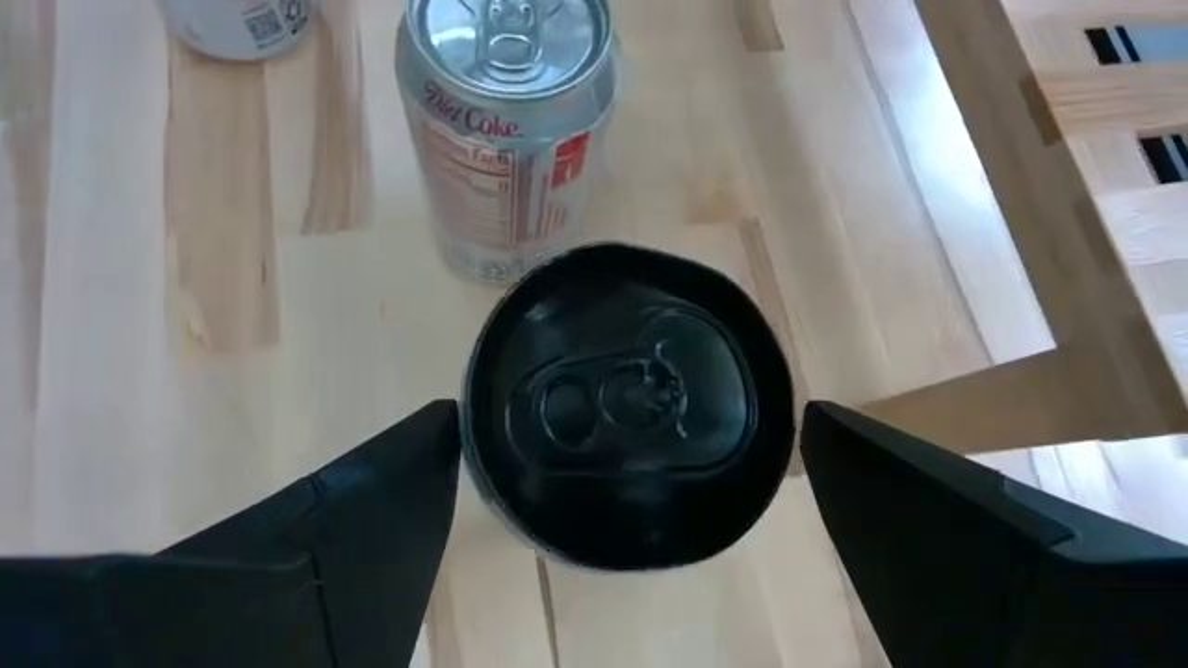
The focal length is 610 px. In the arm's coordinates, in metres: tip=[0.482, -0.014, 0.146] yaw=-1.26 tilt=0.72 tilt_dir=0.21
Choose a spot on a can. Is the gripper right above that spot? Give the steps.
Can: pixel (225, 34)
Where the gripper would land: (648, 431)
Gap right in the image ≈ -0.158 m
Gap up in the image ≈ 0.187 m
Image right, in the arm's axes = (cos(yaw), sin(yaw)) = (cos(-1.26), sin(-1.26)) = (0.306, -0.952)
Image up, in the arm's axes = (-sin(yaw), cos(yaw)) = (0.952, 0.306)
Move = gap right · image right + gap up · image up = -0.158 · (0.306, -0.952) + 0.187 · (0.952, 0.306) = (0.130, 0.208) m
New position = tip + move = (0.482, -0.014) + (0.130, 0.208) = (0.612, 0.194) m
Length of the move = √(0.130² + 0.208²) = 0.245 m
Lined up (within 0.02 m)? 0.245 ≥ 0.02, so no
